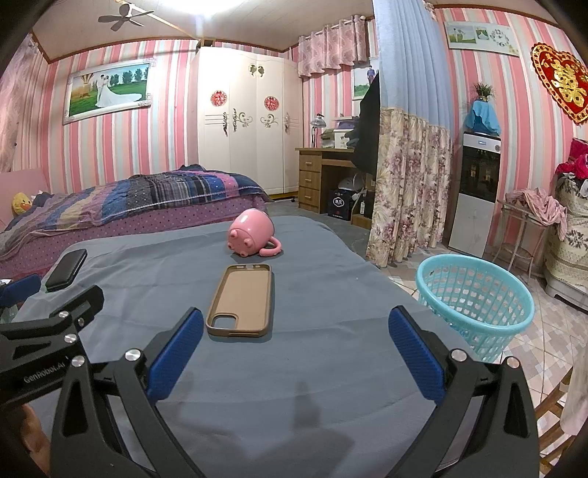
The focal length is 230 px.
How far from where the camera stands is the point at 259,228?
413mm

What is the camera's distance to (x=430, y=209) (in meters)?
1.40

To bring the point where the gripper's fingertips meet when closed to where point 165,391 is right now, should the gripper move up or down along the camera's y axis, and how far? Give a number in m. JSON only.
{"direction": "down", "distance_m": 0.017}

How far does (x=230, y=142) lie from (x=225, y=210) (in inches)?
65.19

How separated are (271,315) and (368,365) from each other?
13.2cm

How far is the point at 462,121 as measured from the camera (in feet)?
4.81

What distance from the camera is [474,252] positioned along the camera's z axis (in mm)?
1467

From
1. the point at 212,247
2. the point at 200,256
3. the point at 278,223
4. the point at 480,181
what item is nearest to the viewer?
the point at 200,256

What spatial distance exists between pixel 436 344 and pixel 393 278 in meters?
1.31

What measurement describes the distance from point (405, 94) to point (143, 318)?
1415 mm

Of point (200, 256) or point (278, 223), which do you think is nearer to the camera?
point (200, 256)

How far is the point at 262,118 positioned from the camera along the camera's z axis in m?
2.68

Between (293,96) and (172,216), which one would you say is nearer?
(172,216)

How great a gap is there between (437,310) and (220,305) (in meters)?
0.30

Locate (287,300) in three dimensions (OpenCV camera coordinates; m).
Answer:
(-0.010, 0.079, 0.298)

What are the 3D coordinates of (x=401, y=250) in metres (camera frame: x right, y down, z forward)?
(0.679, 0.059, 1.334)

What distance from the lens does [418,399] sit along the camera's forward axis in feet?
0.48

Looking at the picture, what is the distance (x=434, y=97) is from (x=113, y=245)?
6.044 feet

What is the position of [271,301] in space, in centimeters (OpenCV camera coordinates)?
(-3.1, 8.0, 29.3)

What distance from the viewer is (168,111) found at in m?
2.38

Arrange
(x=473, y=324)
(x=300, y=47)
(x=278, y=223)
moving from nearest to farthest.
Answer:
(x=473, y=324) < (x=278, y=223) < (x=300, y=47)

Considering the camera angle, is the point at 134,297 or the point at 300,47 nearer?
the point at 134,297

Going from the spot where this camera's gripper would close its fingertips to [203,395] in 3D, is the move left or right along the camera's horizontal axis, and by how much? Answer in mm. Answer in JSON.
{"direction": "left", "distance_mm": 84}

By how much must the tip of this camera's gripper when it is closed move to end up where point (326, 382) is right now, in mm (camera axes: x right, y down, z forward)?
(29, 95, 51)

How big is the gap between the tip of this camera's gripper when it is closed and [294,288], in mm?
197

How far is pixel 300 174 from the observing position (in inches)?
104.14

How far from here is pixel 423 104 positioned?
1055mm
